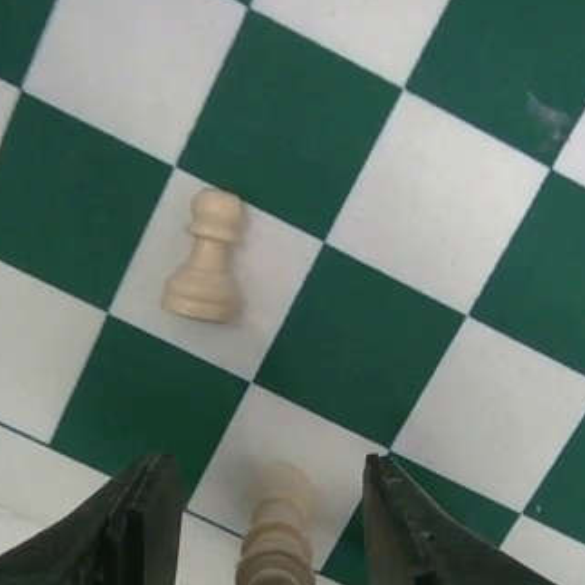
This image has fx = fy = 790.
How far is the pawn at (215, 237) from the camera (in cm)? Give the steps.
True span ≈ 2.8 cm
Edges: (196, 317), (227, 192)
Span in the image = √((227 − 196)² + (317 − 192)²) = 129 px
Depth = focal length × true span ÷ span in the image = 790 × 2.8 ÷ 129 = 17.1 cm
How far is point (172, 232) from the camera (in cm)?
17.8
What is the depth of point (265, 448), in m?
0.191
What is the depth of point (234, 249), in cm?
17.9
